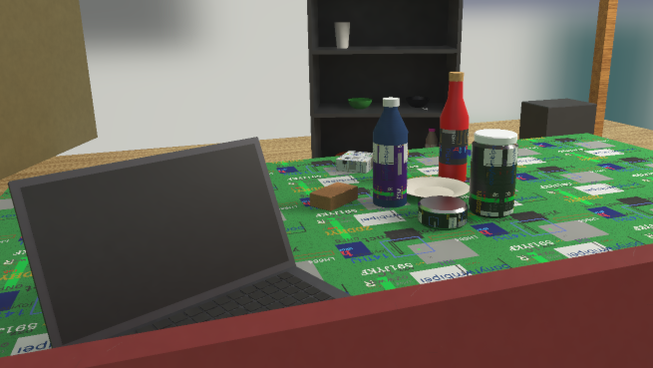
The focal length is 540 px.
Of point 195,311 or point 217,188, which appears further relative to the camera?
point 217,188

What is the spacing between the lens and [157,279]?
2.084 ft

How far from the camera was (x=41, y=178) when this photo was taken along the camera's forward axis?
58.6 centimetres

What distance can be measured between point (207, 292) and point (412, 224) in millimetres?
387

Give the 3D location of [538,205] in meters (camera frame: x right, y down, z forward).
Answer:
(0.397, 0.041, 0.989)

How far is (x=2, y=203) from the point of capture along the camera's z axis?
42.22 inches

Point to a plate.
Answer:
[436, 186]

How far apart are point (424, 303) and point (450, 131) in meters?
0.88

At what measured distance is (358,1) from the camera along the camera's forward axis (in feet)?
7.94

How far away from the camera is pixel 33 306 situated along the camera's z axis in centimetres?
68.6

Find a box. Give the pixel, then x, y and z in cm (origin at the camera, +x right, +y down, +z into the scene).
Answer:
(355, 162), at (6.7, -5.1, 122.1)

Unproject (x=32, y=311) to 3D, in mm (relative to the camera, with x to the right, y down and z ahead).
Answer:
(-360, 156, 674)

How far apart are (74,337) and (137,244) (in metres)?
0.12

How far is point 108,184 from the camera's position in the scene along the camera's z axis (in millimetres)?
625

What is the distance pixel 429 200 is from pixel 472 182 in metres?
0.09

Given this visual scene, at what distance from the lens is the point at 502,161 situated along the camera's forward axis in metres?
0.90

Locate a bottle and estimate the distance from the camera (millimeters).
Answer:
(390, 158), 969 millimeters

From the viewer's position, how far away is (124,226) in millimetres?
626

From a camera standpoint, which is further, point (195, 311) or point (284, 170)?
point (284, 170)

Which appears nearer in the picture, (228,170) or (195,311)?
(195,311)
